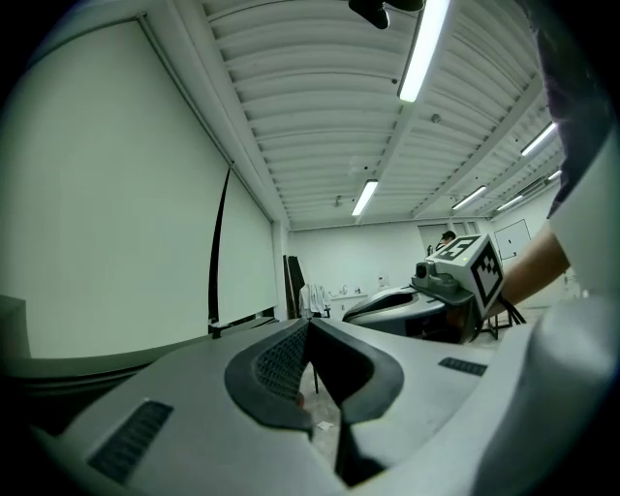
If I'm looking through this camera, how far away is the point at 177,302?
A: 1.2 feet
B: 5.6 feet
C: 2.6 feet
C
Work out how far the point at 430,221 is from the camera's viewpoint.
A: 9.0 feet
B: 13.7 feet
B
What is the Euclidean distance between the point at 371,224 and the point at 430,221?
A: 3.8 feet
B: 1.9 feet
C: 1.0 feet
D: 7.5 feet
D
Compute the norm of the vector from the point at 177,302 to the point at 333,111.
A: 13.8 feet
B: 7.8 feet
B
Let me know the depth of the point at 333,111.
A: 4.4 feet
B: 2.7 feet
A
